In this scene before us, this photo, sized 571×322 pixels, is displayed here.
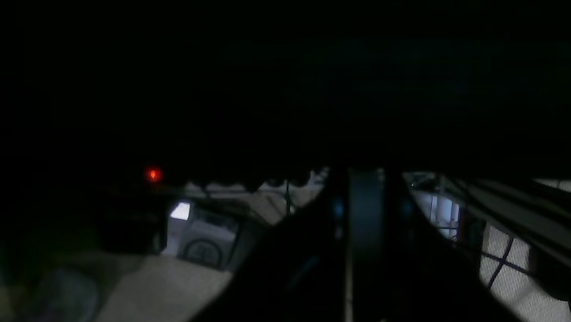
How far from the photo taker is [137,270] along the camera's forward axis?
824 mm

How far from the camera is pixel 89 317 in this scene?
836 mm

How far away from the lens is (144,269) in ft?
2.699

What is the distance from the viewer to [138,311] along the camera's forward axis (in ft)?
2.730

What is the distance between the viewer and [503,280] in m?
0.807

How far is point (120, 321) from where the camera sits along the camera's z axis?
2.745ft

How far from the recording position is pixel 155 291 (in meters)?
0.827

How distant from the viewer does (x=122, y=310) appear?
2.736 ft
